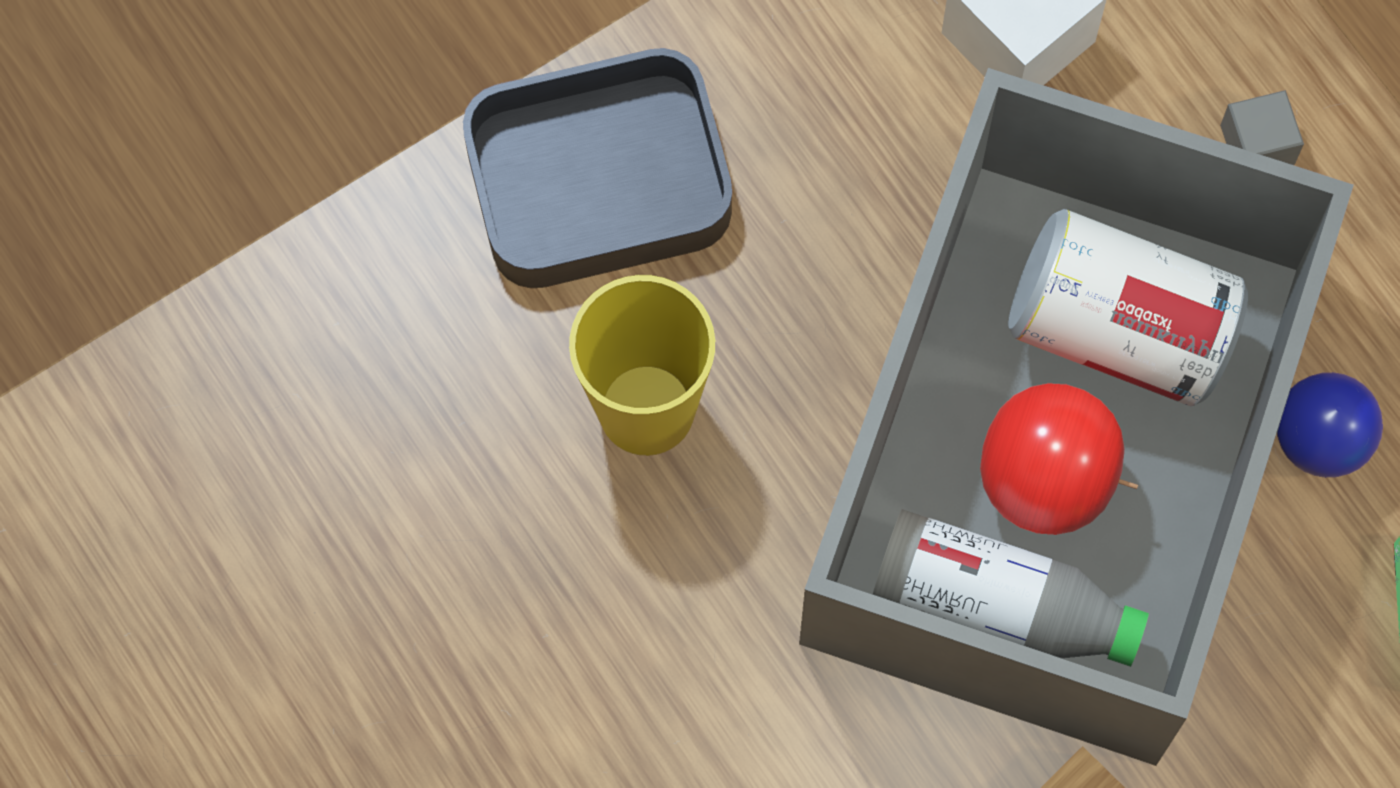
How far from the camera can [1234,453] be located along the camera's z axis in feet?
5.925

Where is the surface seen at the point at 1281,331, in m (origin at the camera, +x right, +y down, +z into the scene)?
(0.313, -0.034, 1.783)

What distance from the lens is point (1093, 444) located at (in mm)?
1729

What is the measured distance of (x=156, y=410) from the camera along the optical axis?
1819mm

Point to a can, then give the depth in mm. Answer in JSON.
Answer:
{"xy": [1128, 308], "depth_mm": 1738}

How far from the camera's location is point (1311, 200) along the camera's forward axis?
174.4 cm

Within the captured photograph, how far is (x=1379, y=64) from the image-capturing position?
2619 millimetres

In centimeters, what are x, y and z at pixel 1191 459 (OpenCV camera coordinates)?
(26.7, 3.6, 180.5)

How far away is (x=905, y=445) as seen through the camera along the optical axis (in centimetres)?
180.8

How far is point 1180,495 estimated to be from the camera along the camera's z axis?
1.799 m

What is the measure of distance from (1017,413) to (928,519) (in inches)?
2.91

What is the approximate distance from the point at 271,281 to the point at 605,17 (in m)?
0.843

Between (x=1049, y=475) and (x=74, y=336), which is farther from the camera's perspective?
(x=74, y=336)

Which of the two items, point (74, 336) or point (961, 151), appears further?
point (74, 336)

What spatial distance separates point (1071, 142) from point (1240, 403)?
173mm

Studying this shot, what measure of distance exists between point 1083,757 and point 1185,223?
308 mm

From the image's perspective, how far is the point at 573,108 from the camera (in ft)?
6.133

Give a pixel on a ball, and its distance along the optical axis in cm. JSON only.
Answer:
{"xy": [1330, 425], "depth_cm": 175.6}

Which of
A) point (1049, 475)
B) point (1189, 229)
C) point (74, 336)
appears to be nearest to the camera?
point (1049, 475)
